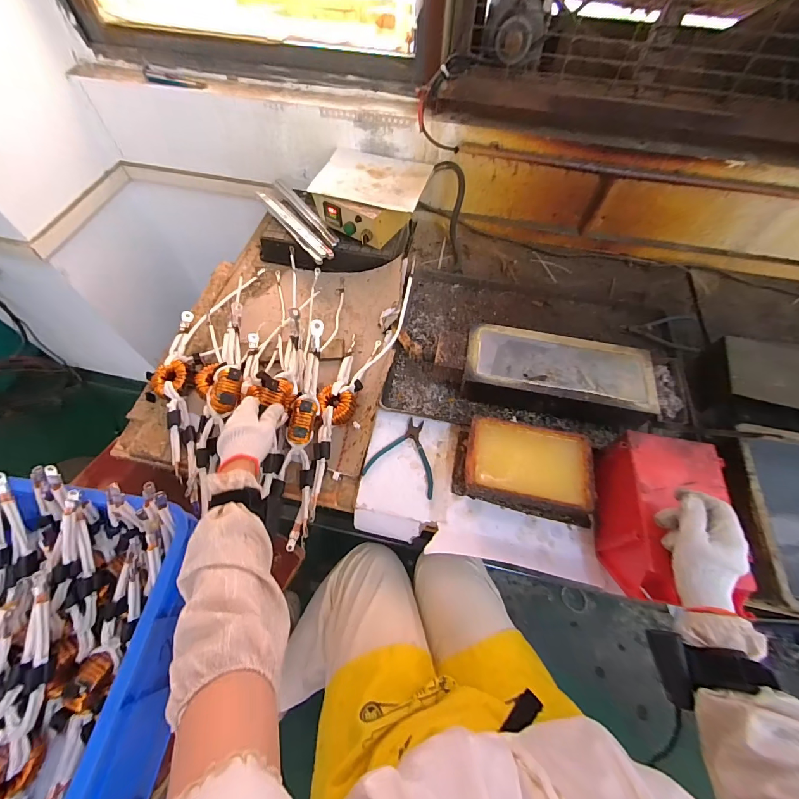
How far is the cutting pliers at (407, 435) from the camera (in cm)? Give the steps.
Edges: (410, 417), (429, 500)
True size parallel to the image plane ≈ 15.5 cm
Size in the image = √((429 - 410)² + (500 - 417)²) = 85 px
Focal length ≈ 360 px
Distance from the camera = focal length × true size / size in the image = 360 × 15.5 / 85 = 65.6 cm
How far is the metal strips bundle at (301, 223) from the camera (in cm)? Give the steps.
Edges: (270, 188), (334, 257)
True size parallel to the image plane ≈ 23.7 cm
Size in the image = √((334 - 270)² + (257 - 188)²) = 94 px
Distance from the camera = focal length × true size / size in the image = 360 × 23.7 / 94 = 90.8 cm
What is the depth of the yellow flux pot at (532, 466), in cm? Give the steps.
Edges: (455, 457), (593, 485)
True size parallel to the image plane ≈ 24.1 cm
Size in the image = √((593 - 455)² + (485 - 457)²) = 141 px
Distance from the camera = focal length × true size / size in the image = 360 × 24.1 / 141 = 61.5 cm
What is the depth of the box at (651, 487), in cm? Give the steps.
Edges: (664, 436), (664, 604)
True size parallel to the image plane ≈ 25.1 cm
Size in the image = 604 - 436 = 168 px
Distance from the camera = focal length × true size / size in the image = 360 × 25.1 / 168 = 53.8 cm
